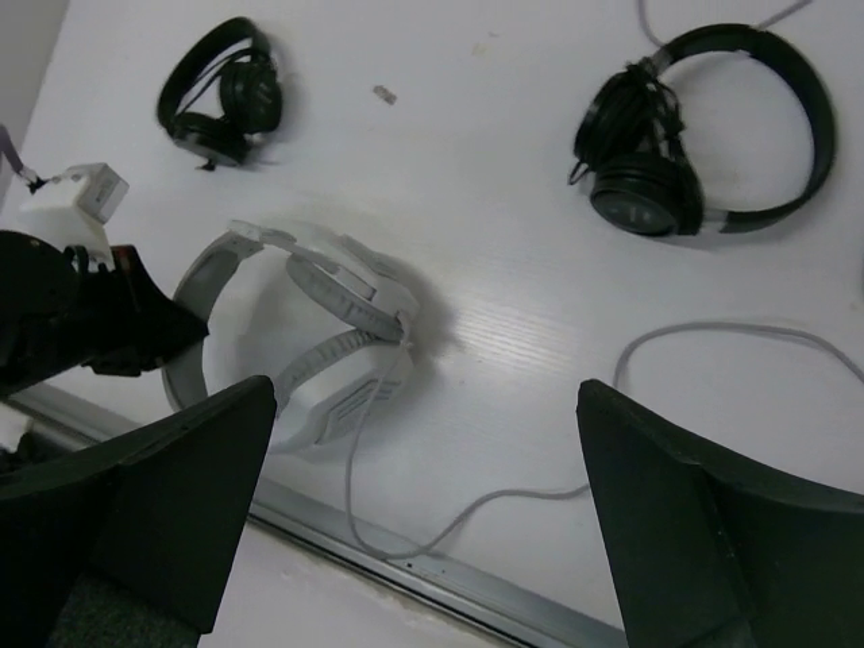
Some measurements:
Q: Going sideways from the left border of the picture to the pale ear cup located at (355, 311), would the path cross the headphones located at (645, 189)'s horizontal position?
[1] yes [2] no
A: [2]
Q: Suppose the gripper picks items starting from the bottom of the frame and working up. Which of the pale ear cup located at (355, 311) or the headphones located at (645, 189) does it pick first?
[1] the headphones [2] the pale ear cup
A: [2]
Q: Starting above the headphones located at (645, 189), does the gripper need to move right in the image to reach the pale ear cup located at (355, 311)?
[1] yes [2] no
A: [2]
